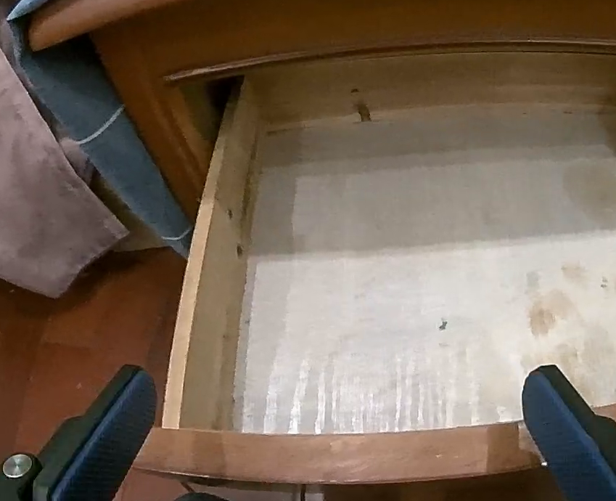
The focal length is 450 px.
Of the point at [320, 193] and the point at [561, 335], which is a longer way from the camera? The more distant is the point at [320, 193].
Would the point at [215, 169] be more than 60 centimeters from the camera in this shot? Nope
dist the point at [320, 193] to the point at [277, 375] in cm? Around 15.0 centimeters, point to point.
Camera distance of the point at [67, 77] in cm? The camera is 21.5 centimeters from the point at [67, 77].
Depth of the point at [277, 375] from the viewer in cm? Roughly 28.0 centimeters.
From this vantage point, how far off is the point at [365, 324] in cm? That's 28.9 centimeters.
